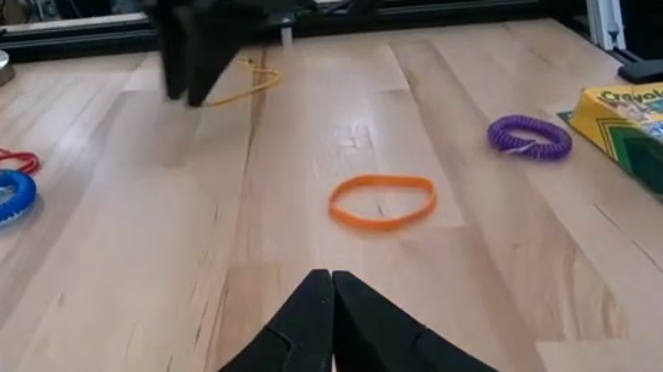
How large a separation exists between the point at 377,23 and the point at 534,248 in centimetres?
38.2

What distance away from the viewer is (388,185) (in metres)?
0.303

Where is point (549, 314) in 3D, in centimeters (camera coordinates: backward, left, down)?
(-21.6, -9.8, 5.8)

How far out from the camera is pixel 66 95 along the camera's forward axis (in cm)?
45.7

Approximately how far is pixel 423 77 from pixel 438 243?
228mm

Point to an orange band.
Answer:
(381, 199)

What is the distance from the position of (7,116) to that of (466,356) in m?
0.494

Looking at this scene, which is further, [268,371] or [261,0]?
[261,0]

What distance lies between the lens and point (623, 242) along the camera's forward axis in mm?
254

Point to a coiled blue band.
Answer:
[2,199]

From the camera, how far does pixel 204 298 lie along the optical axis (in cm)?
22.8

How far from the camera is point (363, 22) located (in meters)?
0.556

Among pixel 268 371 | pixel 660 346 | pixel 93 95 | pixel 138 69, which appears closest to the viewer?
pixel 268 371

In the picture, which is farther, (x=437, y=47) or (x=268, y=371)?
(x=437, y=47)

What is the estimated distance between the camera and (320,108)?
40.2 centimetres

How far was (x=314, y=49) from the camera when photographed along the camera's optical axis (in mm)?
522

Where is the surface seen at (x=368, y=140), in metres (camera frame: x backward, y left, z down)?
(-0.352, -0.027, -0.033)

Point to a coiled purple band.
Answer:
(531, 135)

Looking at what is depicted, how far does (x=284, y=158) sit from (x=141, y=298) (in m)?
0.147

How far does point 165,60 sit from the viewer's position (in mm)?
377
